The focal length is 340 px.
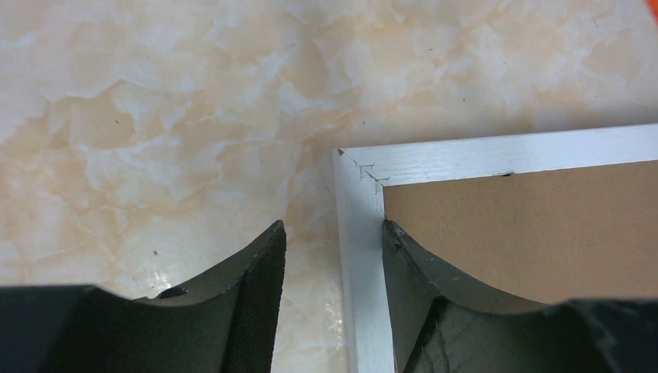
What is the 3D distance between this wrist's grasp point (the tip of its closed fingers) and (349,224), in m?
0.007

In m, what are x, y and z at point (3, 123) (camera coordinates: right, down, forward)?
(-0.146, -0.028, 0.147)

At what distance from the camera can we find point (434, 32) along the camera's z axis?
0.539 feet

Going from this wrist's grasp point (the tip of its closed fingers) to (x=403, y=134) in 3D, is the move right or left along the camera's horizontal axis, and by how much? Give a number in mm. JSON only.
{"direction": "right", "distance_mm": 34}

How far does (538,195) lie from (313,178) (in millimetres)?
114

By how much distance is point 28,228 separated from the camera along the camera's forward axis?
0.152 meters

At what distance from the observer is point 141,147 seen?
0.505ft

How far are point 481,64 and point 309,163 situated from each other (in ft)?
0.329

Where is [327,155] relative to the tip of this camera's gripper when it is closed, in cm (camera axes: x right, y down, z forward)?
(-0.3, -3.5, 1.5)

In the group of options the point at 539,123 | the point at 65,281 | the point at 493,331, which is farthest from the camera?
the point at 539,123

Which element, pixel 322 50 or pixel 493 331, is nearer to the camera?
pixel 493 331

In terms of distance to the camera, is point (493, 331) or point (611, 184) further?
point (611, 184)

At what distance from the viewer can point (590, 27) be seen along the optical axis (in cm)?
17.4

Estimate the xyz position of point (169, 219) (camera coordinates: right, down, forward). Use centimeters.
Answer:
(-7.8, 1.6, 15.8)

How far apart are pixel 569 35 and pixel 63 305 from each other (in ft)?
0.734

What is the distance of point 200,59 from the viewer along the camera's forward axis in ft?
0.503

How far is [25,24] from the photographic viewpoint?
0.144 meters

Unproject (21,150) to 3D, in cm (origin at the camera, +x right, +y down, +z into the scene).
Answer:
(-14.0, -1.6, 14.8)

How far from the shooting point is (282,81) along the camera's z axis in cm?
15.8

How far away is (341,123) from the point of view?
0.164m

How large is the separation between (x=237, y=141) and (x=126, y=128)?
5.0 centimetres

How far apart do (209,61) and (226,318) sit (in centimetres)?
12.8

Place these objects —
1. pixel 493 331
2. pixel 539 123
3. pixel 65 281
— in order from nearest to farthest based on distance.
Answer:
1. pixel 493 331
2. pixel 65 281
3. pixel 539 123

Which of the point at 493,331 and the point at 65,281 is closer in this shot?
the point at 493,331

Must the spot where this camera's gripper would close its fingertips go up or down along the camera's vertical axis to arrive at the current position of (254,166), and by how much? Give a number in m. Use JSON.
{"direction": "up", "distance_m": 0.029}

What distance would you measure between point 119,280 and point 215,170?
0.070 m

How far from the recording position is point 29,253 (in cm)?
15.3
